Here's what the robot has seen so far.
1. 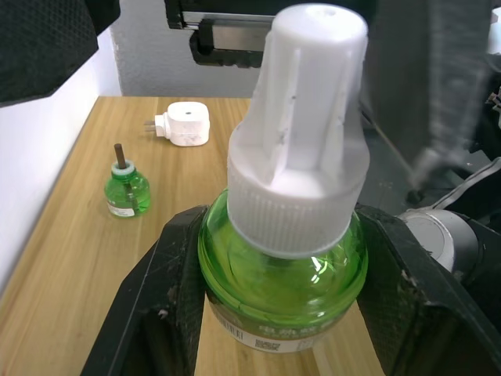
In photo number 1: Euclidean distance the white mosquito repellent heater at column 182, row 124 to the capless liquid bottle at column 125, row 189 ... 0.129m.
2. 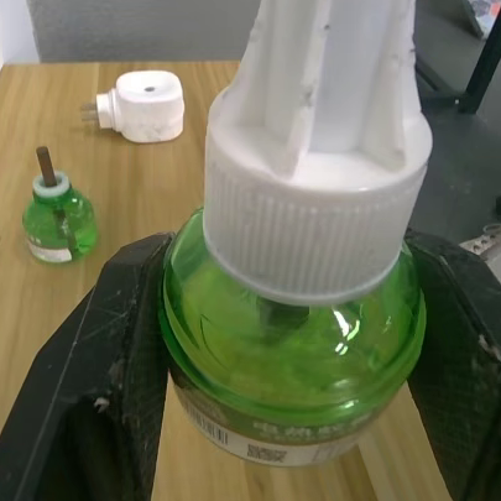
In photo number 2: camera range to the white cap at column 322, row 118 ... 0.057m.
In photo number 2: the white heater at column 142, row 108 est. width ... 0.057m.
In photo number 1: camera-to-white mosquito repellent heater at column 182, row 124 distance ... 0.379m.
